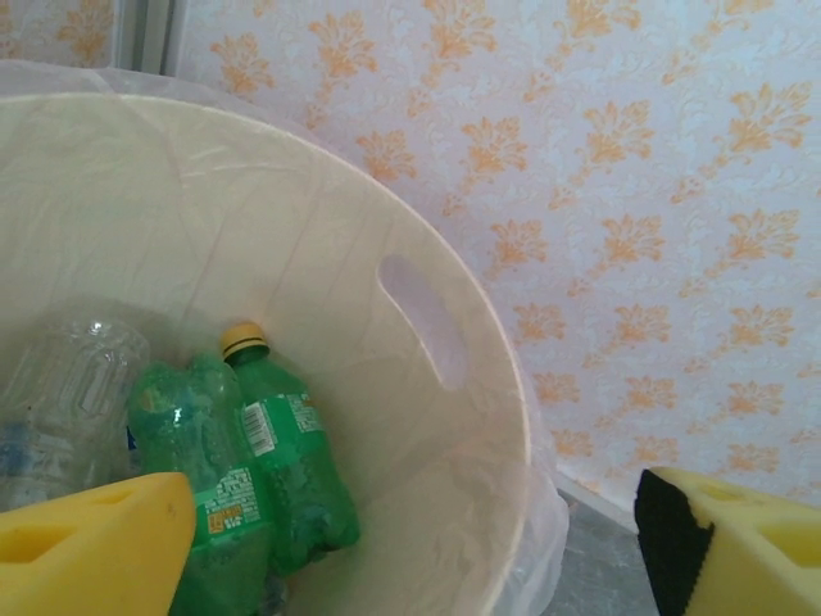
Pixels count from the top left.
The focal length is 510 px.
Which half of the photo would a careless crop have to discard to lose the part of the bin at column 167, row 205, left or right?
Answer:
Left
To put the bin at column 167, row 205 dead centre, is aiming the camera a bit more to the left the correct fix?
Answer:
Yes
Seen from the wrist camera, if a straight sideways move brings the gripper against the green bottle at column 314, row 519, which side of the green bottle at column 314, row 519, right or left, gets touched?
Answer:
Right
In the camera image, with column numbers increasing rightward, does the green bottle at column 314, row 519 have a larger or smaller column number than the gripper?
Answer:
Smaller
